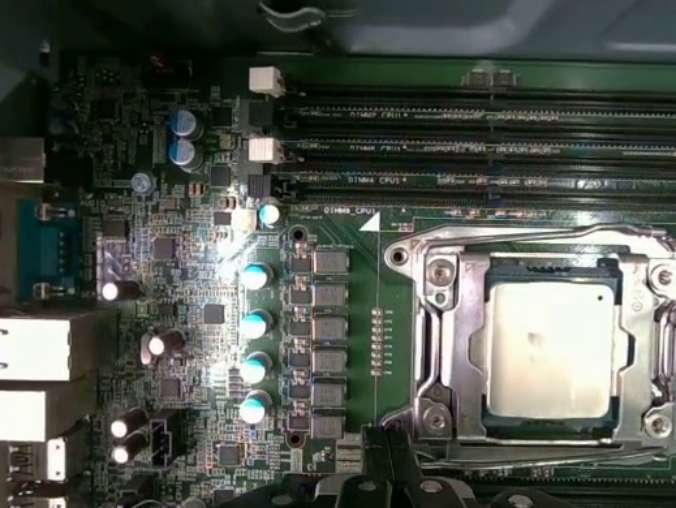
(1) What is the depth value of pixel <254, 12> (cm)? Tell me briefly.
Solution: Pixel <254, 12> sits 14.3 cm from the camera.
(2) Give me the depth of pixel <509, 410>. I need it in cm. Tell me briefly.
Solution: The z-distance from the camera to pixel <509, 410> is 15.5 cm.
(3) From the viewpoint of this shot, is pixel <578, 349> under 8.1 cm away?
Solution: No.
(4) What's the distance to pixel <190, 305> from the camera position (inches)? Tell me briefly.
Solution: Pixel <190, 305> lies at roughly 6.6 in from the camera.
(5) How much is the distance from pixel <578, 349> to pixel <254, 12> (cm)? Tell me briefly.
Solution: A straight line from pixel <578, 349> to pixel <254, 12> would be 13.5 cm long.
